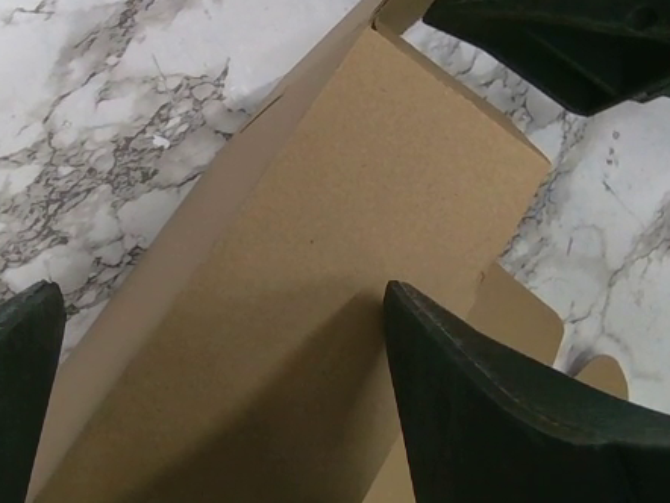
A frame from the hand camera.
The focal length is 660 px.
- Give me the fingertip distance to the box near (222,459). Report lengths in mm. Digits only.
= 36
